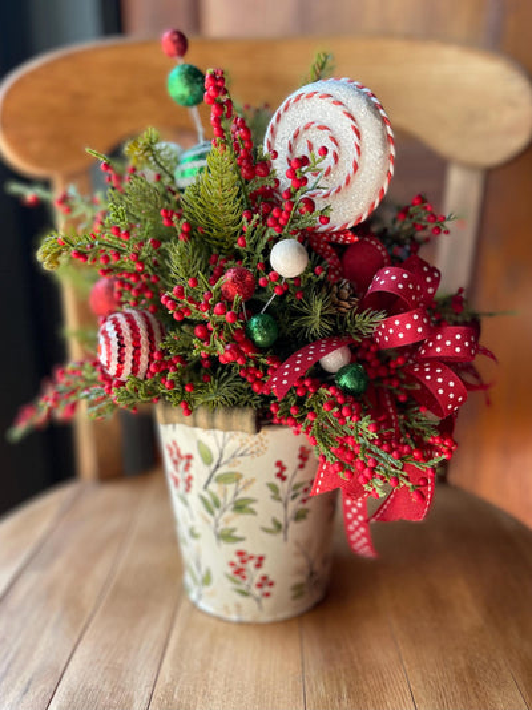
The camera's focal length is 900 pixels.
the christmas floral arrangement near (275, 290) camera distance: 61.3 cm
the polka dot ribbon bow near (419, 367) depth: 64.8 cm
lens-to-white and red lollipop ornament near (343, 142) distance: 62.5 cm
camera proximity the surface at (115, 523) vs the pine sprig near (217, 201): The pine sprig near (217, 201)
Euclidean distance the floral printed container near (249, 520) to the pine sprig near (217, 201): 24.8 cm
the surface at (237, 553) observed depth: 71.3 cm
